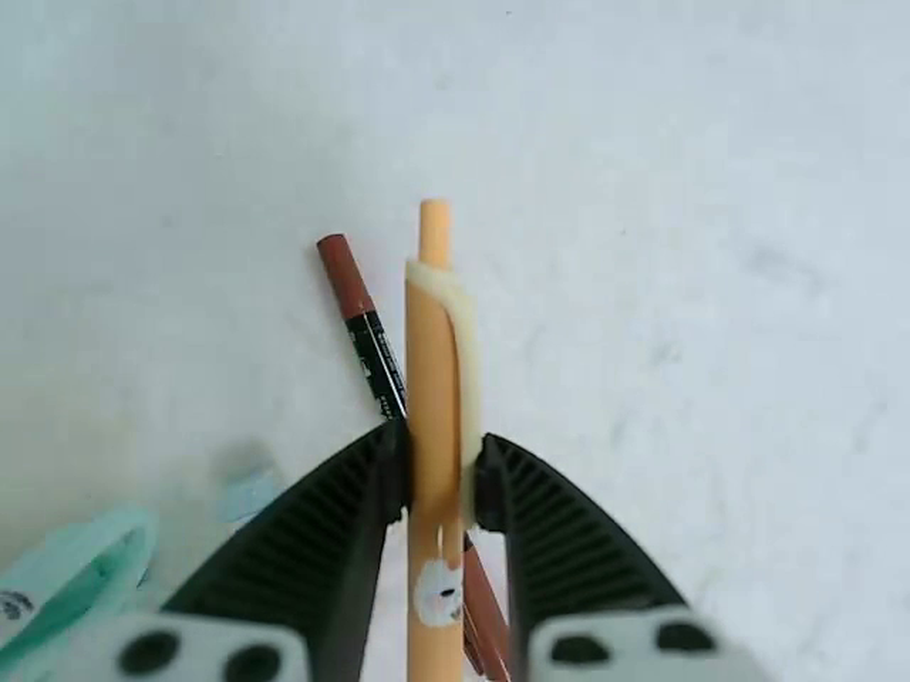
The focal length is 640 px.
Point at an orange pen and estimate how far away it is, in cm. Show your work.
Location: (434, 327)
Edges: (410, 440), (481, 440)
Size in the image = 481 - 410 = 71 px
Real size ≈ 1.4 cm
Depth = focal length * real size / size in the image = 640 * 1.4 / 71 = 12.6 cm
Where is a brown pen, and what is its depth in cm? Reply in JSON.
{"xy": [363, 334], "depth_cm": 20.5}
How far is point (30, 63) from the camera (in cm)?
20.7
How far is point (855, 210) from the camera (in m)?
0.216
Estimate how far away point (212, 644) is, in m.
0.073
